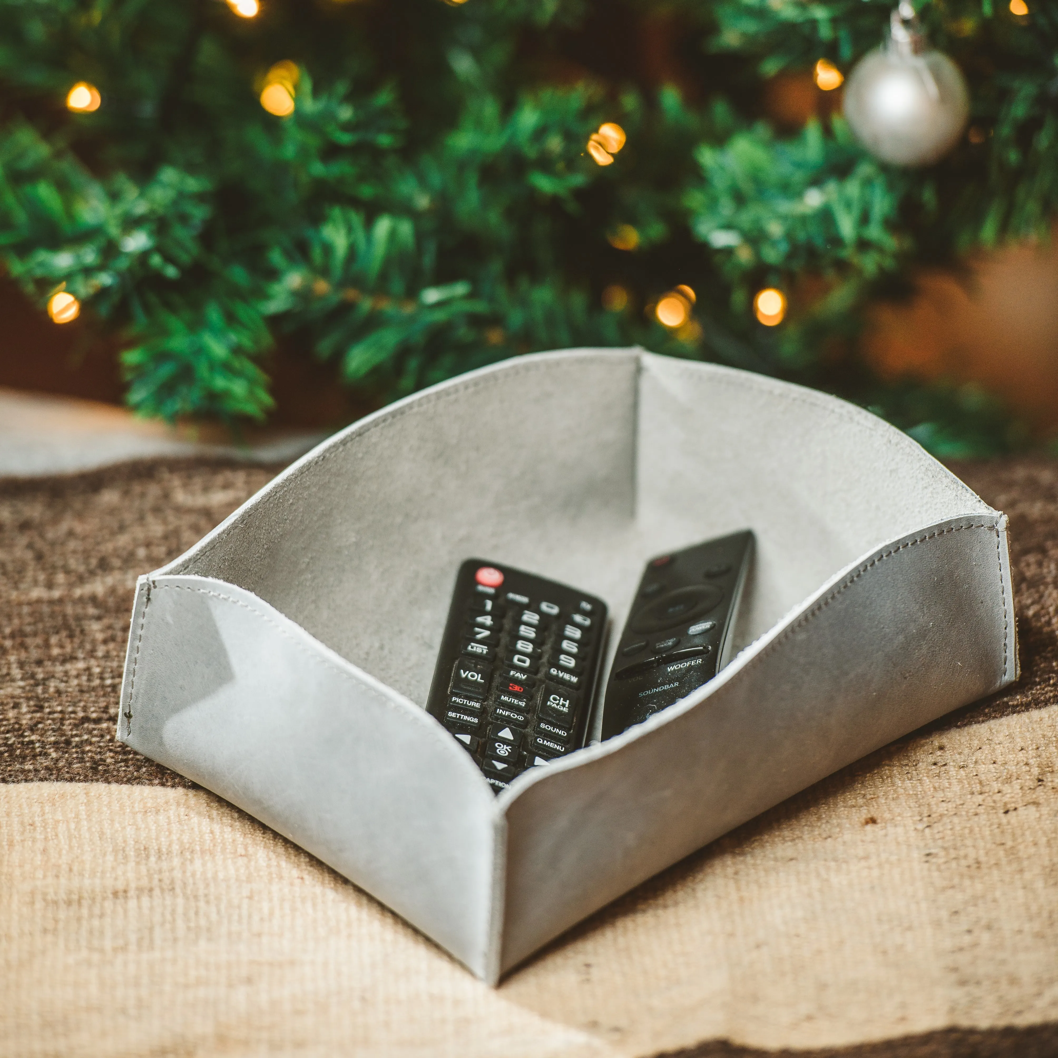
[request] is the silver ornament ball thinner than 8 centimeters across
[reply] yes
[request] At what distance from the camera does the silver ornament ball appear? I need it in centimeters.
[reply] 65.2 centimeters
